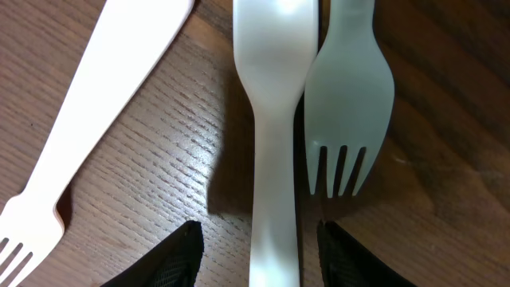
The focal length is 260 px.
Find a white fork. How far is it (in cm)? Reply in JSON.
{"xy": [349, 88], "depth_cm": 7.8}
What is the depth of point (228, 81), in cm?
8.9
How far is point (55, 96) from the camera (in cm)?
9.7
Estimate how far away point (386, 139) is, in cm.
9.0
